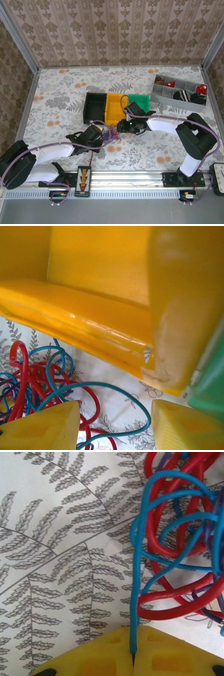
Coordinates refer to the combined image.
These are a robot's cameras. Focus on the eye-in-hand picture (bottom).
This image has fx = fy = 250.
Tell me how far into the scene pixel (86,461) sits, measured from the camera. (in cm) approx. 9.4 centimetres
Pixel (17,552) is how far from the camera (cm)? approx. 9.4 centimetres
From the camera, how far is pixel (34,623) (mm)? approx. 96 millimetres
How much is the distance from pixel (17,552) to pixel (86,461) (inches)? approx. 1.7 inches
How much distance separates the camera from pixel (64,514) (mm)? approx. 95 millimetres
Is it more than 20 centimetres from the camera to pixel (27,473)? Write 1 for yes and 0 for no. 0
